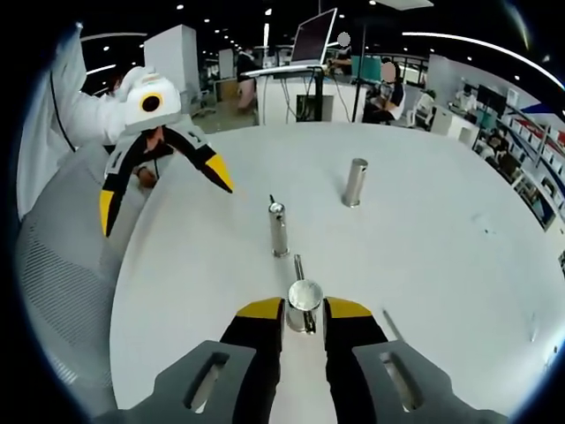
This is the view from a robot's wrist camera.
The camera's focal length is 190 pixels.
(1) How far is the surface at column 210, row 173 from where the picture was taken, in centimetres? Number only.
Solution: 19.5
(2) Judging from the image, how far is the surface at column 155, row 221 from the surface at column 419, row 114, in centimetres? Number only.
Solution: 357.5
(3) 10 cm — is the surface at column 198, row 291 closer than that to the camera?
Solution: No.
(4) Depth estimate for the surface at column 155, row 221, please. Measure in centimetres. Number only.
Solution: 22.5
(5) What is the distance between the camera and the surface at column 329, row 160, in centimetres? Number only.
Solution: 33.7
(6) Measure how far the surface at column 210, row 173 and the surface at column 227, row 245 are from each other. Measure in centimetres. Number only.
Solution: 8.4
(7) distance from camera to the surface at column 169, row 342, in centimetres? Number only.
Solution: 11.5
(8) From the camera, how far is the surface at column 227, row 245, in centimetres? Number only.
Solution: 20.0
